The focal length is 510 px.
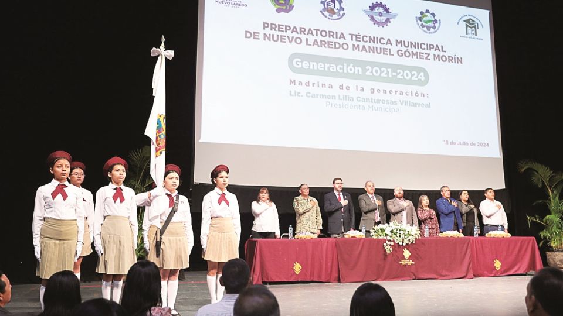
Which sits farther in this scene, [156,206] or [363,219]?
[363,219]

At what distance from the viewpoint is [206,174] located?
6.93m

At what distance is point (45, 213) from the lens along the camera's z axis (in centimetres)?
404

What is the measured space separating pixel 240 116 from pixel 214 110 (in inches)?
14.6

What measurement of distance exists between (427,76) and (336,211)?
264 centimetres

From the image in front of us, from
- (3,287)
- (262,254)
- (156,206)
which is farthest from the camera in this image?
(262,254)

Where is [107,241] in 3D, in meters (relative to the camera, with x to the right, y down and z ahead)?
(-1.41, 0.68, 4.11)

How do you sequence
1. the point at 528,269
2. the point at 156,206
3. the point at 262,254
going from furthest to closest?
1. the point at 528,269
2. the point at 262,254
3. the point at 156,206

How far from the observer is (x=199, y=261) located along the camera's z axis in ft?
26.6

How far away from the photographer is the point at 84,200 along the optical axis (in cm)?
516

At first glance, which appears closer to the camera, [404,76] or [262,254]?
[262,254]

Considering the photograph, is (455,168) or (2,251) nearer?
(2,251)

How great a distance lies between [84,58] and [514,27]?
7.48 m

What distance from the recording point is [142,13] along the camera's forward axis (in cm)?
769

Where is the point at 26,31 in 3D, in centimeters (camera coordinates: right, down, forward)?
(-355, -177, 707)

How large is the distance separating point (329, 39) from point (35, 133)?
4.41 meters

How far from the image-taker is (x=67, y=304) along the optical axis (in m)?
2.05

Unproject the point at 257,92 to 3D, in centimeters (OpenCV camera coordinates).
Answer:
(-34, -92, 718)

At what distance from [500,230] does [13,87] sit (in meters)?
7.20

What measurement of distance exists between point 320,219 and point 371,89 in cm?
213

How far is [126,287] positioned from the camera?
82.3 inches

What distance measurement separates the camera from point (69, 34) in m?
7.28

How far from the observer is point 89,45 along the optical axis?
7.39m
